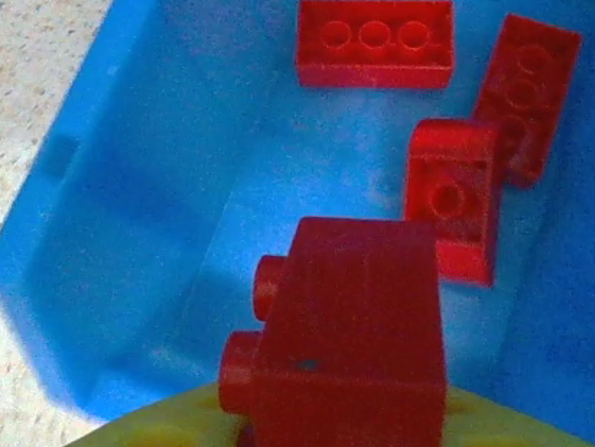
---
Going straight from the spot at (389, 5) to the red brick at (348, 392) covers 20.4cm.
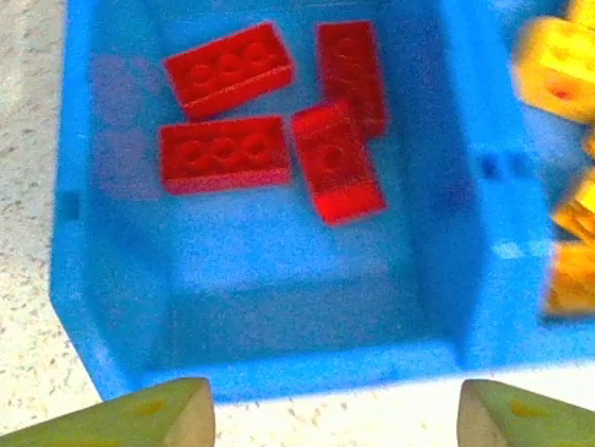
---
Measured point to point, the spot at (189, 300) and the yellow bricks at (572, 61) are 23.2cm apart.
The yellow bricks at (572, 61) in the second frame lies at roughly 28.0cm from the camera.
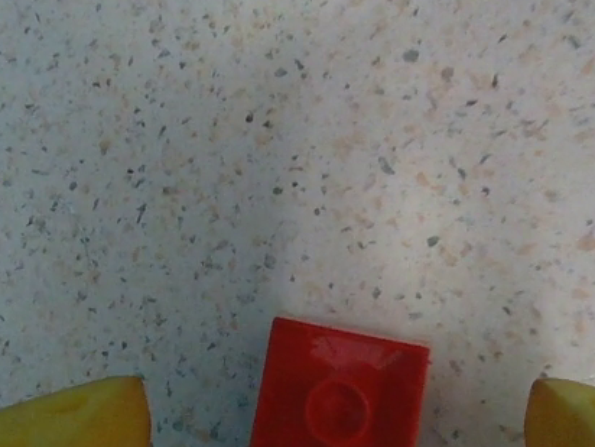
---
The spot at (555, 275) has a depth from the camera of 12.2cm.
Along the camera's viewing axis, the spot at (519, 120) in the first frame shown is 21.4cm out.
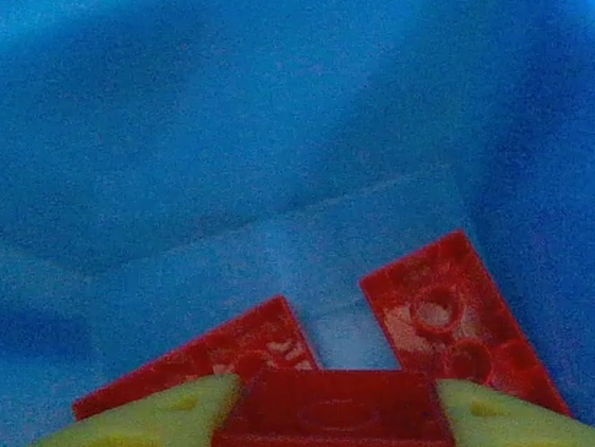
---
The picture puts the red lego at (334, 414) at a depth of 9.1cm.
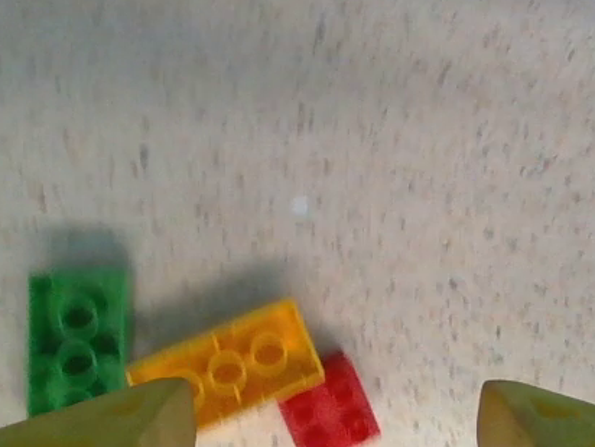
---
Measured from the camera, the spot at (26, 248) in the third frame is 15.8cm away.
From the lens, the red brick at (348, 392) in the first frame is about 5.6cm away.
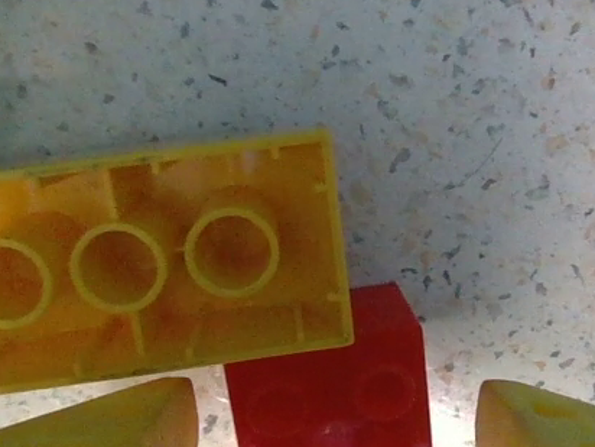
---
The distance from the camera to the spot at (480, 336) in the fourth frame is 14.7cm.
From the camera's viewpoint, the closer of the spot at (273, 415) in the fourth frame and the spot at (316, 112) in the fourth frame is the spot at (273, 415) in the fourth frame.
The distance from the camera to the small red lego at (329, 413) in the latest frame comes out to 8.9cm.
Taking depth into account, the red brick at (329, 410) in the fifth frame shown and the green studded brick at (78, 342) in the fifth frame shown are 9.3cm apart.
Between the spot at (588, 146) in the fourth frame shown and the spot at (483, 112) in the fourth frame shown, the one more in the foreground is the spot at (588, 146) in the fourth frame shown.
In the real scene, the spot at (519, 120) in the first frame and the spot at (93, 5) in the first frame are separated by 20.7cm, point to point.
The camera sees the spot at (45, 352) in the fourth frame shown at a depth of 15.5cm.
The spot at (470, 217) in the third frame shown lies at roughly 12.8cm from the camera.
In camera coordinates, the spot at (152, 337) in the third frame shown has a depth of 14.5cm.
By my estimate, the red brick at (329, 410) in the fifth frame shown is 21.0cm from the camera.
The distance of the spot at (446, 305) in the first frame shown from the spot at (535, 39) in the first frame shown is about 11.3cm.
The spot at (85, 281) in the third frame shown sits 15.2cm from the camera.
